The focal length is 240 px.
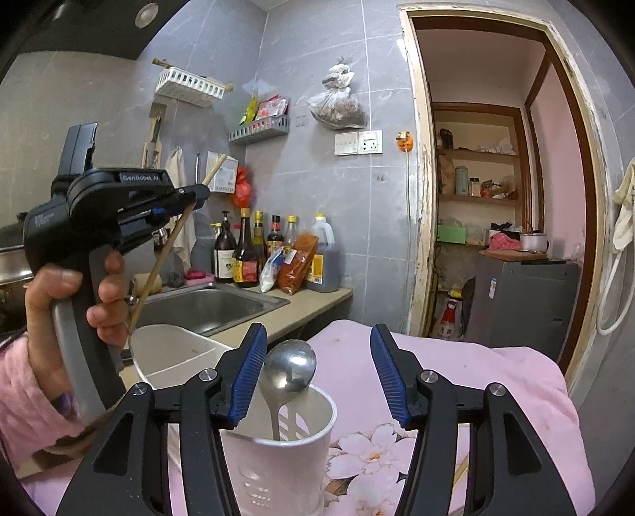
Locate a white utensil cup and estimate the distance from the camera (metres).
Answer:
(292, 456), 0.088 metres

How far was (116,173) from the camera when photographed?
0.11m

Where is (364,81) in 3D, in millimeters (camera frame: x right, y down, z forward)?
(182, -674, 699)

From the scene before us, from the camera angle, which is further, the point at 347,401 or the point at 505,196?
the point at 505,196

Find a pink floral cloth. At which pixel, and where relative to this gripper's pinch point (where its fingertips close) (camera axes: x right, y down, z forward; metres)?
[489, 364], offset (0.292, 0.130, 0.178)

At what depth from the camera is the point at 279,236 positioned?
908 mm

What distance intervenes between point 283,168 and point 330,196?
24.4cm

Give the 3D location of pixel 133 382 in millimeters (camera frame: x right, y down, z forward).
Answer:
(-262, 169, 249)

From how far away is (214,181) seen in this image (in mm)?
826

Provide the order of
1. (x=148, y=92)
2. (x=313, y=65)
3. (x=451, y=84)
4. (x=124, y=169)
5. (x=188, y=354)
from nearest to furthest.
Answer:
(x=124, y=169), (x=188, y=354), (x=148, y=92), (x=313, y=65), (x=451, y=84)

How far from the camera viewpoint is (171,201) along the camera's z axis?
0.595 ft

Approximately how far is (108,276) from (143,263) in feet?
2.33

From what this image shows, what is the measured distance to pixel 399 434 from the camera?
0.697 ft

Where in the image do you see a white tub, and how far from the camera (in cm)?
[174,353], 19.0 cm

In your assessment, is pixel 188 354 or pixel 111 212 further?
pixel 188 354

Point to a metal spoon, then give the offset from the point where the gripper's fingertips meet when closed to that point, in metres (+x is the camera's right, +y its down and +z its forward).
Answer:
(290, 369), offset (-0.015, 0.023, 0.001)

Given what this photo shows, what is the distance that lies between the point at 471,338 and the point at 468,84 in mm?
2024

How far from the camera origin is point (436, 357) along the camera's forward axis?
363 millimetres

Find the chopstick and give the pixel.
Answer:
[174,233]

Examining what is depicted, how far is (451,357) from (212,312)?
720 mm

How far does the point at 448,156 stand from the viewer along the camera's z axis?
1684 millimetres

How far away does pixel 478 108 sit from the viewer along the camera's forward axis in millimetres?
1386

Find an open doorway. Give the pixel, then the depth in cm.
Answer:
(495, 178), 152.3 cm
